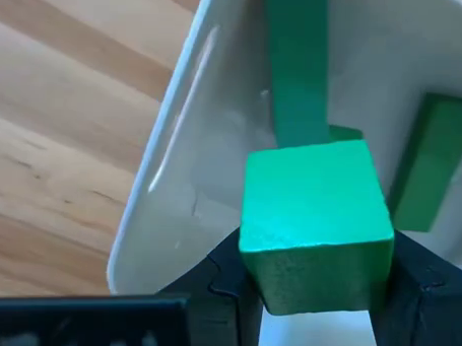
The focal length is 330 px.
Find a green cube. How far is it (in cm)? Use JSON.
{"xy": [316, 244], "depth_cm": 6.7}
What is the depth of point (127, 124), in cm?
16.5
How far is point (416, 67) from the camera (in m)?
0.16
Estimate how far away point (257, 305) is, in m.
0.09
